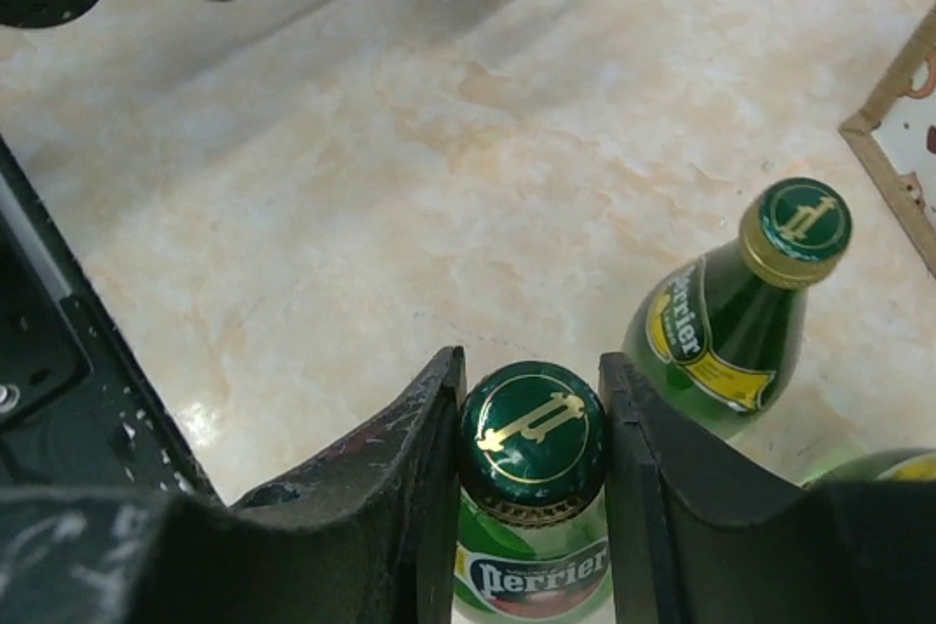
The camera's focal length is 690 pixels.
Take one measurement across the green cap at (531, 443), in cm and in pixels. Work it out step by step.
True size ~ 2.0 cm
Opposite edges: (461, 443), (605, 443)
Apparent size = 605 - 461 = 144 px
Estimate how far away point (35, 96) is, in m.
0.409
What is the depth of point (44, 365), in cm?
33.8
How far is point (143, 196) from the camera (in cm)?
38.5
